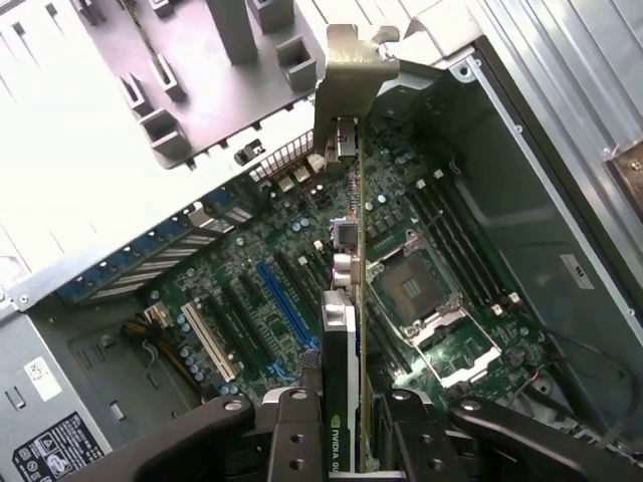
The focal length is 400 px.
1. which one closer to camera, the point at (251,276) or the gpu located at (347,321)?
Looks like the gpu located at (347,321).
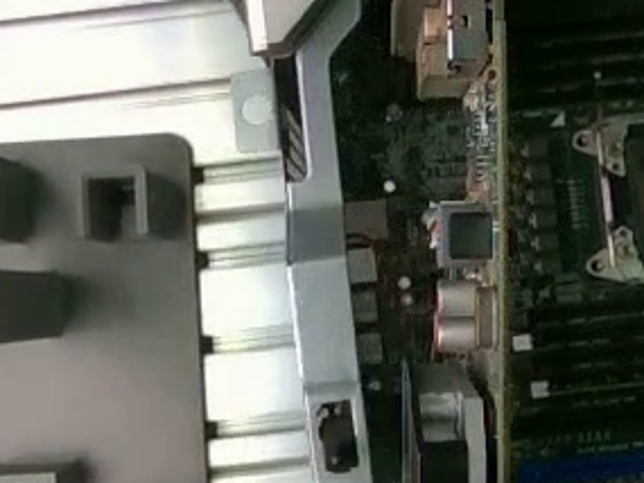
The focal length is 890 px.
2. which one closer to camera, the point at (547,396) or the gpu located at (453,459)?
Looks like the gpu located at (453,459).
